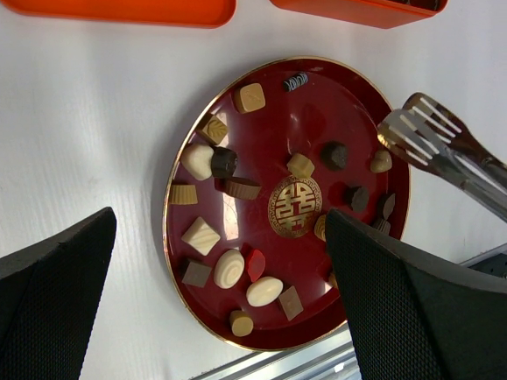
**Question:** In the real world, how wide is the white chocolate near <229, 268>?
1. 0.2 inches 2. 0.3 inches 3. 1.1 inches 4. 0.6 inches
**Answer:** 3

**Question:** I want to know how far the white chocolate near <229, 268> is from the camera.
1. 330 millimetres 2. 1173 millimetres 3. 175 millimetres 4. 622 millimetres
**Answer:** 1

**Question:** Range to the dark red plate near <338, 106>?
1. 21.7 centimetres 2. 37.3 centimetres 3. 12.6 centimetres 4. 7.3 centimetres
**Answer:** 2

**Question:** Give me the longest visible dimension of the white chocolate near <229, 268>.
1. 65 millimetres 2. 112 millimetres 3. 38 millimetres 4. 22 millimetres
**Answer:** 3

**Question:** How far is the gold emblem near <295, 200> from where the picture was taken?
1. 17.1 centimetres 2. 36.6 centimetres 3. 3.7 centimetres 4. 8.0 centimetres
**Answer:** 2

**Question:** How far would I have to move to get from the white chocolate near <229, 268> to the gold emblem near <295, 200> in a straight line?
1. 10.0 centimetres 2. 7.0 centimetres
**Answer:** 1

